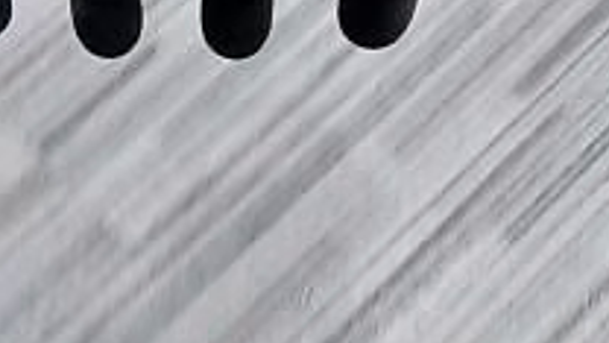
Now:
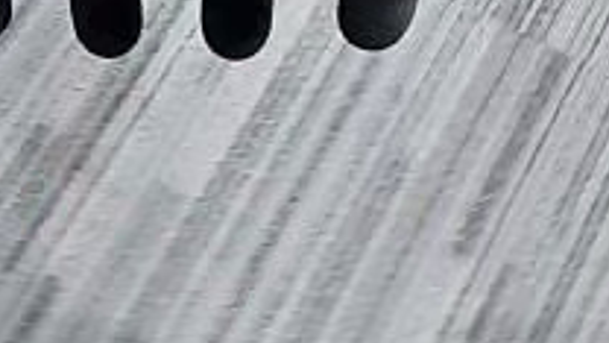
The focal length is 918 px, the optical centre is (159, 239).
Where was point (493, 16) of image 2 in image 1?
out of view
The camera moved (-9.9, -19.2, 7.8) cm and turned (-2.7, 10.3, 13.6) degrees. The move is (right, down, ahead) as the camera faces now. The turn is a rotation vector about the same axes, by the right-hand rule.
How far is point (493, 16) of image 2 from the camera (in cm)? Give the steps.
Same point in image 1: out of view, so can't triangulate
Depth ~ 66.7 cm
